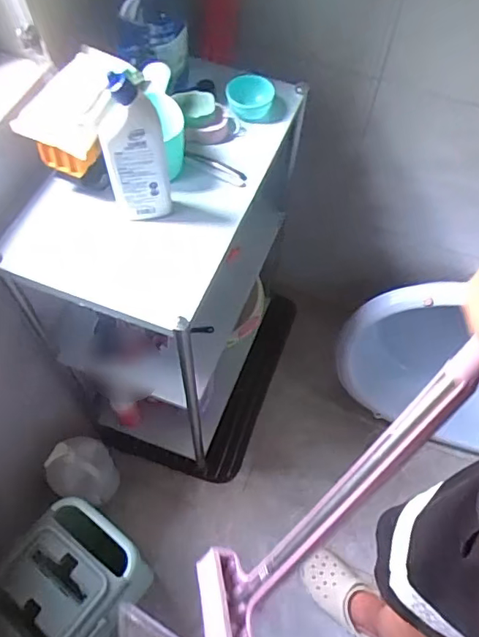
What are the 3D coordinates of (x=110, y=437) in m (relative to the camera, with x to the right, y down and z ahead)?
(-0.360, 0.335, 1.413)

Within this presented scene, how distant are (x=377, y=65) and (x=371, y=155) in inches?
8.04

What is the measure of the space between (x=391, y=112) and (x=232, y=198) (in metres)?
0.443

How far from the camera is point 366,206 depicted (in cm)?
133.5

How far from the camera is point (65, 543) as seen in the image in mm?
930

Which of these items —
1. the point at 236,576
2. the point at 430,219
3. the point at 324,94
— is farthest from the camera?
the point at 430,219

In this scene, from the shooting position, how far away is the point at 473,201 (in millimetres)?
1275

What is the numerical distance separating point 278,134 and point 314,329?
76.1 centimetres

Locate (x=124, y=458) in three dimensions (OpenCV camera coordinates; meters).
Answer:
(-0.322, 0.395, 1.422)

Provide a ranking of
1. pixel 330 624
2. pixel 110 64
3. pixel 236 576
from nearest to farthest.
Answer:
pixel 236 576 < pixel 110 64 < pixel 330 624

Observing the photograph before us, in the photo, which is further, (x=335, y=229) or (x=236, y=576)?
(x=335, y=229)

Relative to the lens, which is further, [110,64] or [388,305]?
[388,305]

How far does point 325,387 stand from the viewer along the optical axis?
61.00 inches

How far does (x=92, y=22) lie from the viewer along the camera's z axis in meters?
0.873

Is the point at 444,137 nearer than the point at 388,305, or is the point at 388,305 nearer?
the point at 444,137

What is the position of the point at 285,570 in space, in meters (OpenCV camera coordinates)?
(0.051, 0.278, 0.546)

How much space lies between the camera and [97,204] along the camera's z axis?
882 millimetres

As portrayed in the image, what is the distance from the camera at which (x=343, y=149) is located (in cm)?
118.0

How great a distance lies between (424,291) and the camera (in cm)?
124.3

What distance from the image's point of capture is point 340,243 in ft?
4.721

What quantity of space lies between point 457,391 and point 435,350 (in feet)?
3.634

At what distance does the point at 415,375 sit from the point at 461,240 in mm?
395

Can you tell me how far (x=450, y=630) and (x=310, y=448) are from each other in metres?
0.853
